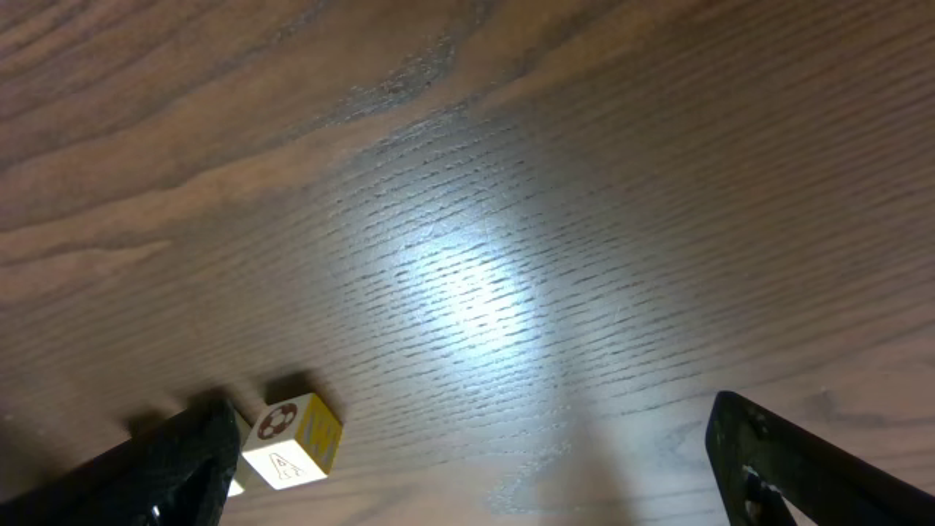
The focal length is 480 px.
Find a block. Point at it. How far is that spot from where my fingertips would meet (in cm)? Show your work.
Where the fingertips would meet: pixel (462, 435), depth ≈ 9.5 cm
Block: pixel (289, 447), depth ≈ 21.4 cm
Ahead = object depth - fingertip depth = 21.4 - 9.5 = 11.9 cm
Right of the fingertips ≈ -7.8 cm
Down from the fingertips ≈ 5.0 cm
Straight-line distance = sqrt(ahead^2 + right^2 + down^2) = sqrt(11.9^2 + (-7.8)^2 + 5.0^2) = 15.1 cm
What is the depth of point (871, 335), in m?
0.203
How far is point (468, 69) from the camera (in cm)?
15.9
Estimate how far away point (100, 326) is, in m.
0.224
